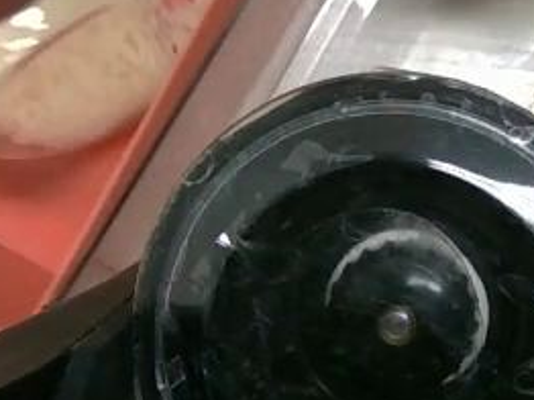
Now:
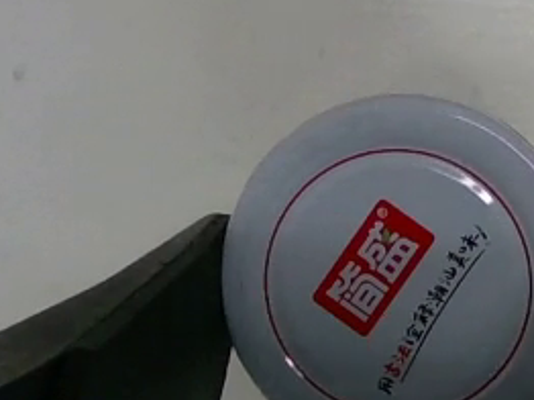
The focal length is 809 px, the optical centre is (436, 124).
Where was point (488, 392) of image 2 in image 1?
moved
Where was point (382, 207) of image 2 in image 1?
out of view
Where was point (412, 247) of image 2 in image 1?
out of view
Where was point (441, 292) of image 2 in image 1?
out of view
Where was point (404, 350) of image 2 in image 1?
out of view
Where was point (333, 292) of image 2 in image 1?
out of view
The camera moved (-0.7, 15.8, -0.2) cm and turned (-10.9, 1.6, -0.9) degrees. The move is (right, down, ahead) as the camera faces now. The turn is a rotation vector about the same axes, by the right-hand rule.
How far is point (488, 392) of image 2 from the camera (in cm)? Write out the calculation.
In image 1: it moved, so can't triangulate
Estimated depth ≈ 12.6 cm
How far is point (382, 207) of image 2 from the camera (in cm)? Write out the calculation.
In image 1: out of view, so can't triangulate
Estimated depth ≈ 12.6 cm
